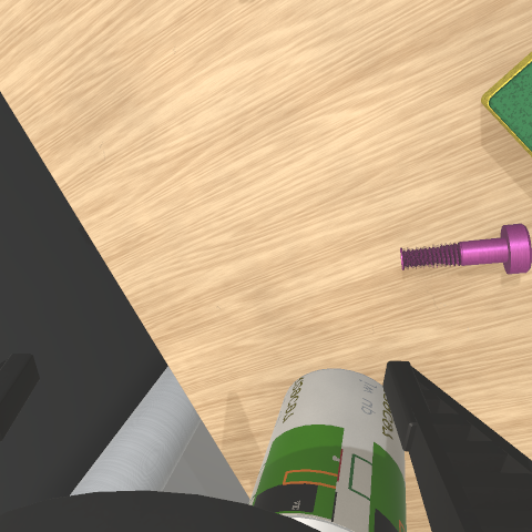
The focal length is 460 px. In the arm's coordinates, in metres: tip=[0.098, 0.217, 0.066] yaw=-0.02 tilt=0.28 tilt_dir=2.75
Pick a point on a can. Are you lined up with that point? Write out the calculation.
Can: pixel (335, 457)
Where the gripper would land: (296, 229)
Error right in the image ≈ 0.036 m
Error up in the image ≈ -0.082 m
Image right, in the arm's axes = (cos(yaw), sin(yaw)) = (cos(-0.02), sin(-0.02)) = (1.000, -0.020)
Image up, in the arm's axes = (-sin(yaw), cos(yaw)) = (0.020, 1.000)
Move = error right * image right + error up * image up = 0.036 * (1.000, -0.020) + (-0.082) * (0.020, 1.000) = (0.034, -0.083) m
New position = tip + move = (0.098, 0.217) + (0.034, -0.083) = (0.132, 0.134) m
Distance to move = sqrt(0.034^2 + (-0.083)^2) = 0.090 m
Lined up (within 0.02 m)? 0.090 >= 0.02, so no
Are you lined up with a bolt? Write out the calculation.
Bolt: pixel (478, 252)
Where the gripper would land: (296, 229)
Error right in the image ≈ 0.088 m
Error up in the image ≈ 0.004 m
Image right, in the arm's axes = (cos(yaw), sin(yaw)) = (cos(-0.02), sin(-0.02)) = (1.000, -0.020)
Image up, in the arm's axes = (-sin(yaw), cos(yaw)) = (0.020, 1.000)
Move = error right * image right + error up * image up = 0.088 * (1.000, -0.020) + 0.004 * (0.020, 1.000) = (0.088, 0.002) m
New position = tip + move = (0.098, 0.217) + (0.088, 0.002) = (0.186, 0.219) m
Distance to move = sqrt(0.088^2 + 0.002^2) = 0.088 m
Lined up (within 0.02 m)? 0.088 >= 0.02, so no
